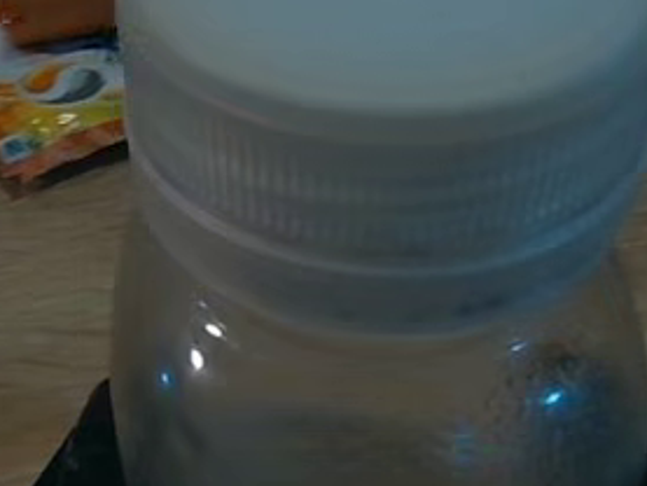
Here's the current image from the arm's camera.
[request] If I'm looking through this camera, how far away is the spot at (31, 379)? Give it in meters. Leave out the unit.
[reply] 0.20
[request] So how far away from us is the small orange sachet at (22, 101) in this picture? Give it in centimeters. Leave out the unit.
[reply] 26
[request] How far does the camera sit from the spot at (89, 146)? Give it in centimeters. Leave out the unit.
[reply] 25
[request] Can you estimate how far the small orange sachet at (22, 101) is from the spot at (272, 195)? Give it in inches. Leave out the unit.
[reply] 9
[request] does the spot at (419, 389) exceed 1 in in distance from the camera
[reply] Yes.
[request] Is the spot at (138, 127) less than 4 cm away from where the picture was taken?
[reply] No.
